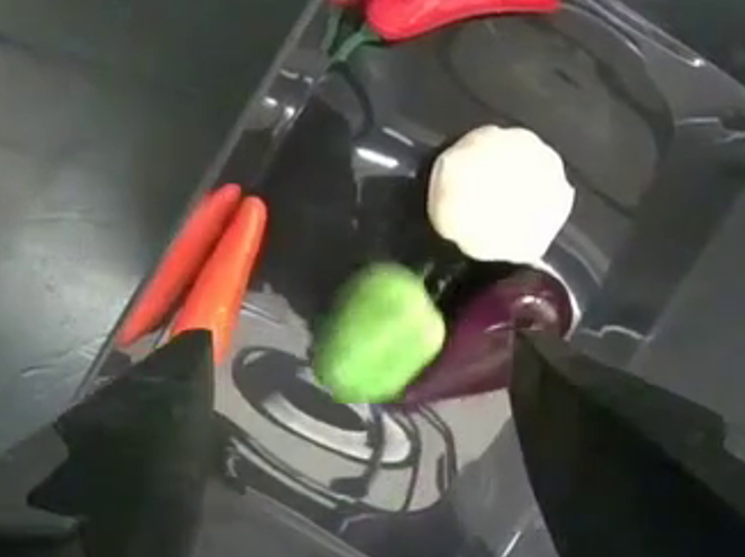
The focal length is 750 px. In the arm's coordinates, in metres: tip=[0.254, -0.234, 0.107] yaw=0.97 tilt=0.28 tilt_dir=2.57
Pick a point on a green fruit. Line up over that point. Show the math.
Green fruit: at (383, 331)
Going straight down, the gripper lands at: (353, 287)
Gap right in the picture: about 0.007 m
Gap up in the picture: about -0.010 m
Picture right, in the arm's axes = (cos(yaw), sin(yaw)) = (cos(0.97), sin(0.97)) = (0.565, 0.825)
Picture up, in the arm's axes = (-sin(yaw), cos(yaw)) = (-0.825, 0.565)
Move = gap right * picture right + gap up * picture up = 0.007 * (0.565, 0.825) + (-0.010) * (-0.825, 0.565) = (0.012, 0.000) m
New position = tip + move = (0.254, -0.234) + (0.012, 0.000) = (0.266, -0.234) m
Length of the move = sqrt(0.012^2 + 0.000^2) = 0.012 m
Lined up to begin with (within 0.02 m)? 0.012 < 0.02, so yes
